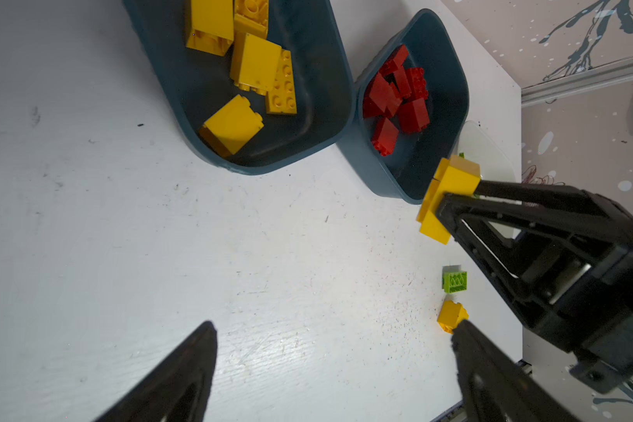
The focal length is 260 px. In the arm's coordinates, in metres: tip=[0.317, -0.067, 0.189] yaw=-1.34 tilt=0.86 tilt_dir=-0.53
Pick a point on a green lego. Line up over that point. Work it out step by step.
Green lego: pixel (453, 279)
Spot straight below the gripper: (206, 264)
Error right in the picture ~ 0.404 m
Error up in the picture ~ -0.064 m
Picture right, in the arm's axes = (cos(yaw), sin(yaw)) = (cos(-1.34), sin(-1.34)) = (0.229, -0.973)
Picture up, in the arm's axes = (-sin(yaw), cos(yaw)) = (0.973, 0.229)
Move = error right * picture right + error up * picture up = 0.404 * (0.229, -0.973) + (-0.064) * (0.973, 0.229) = (0.030, -0.408) m
New position = tip + move = (0.317, -0.067) + (0.030, -0.408) = (0.347, -0.475) m
Distance to move = sqrt(0.030**2 + (-0.408)**2) = 0.409 m
Lined up before the move (within 0.02 m)? 0.409 >= 0.02, so no
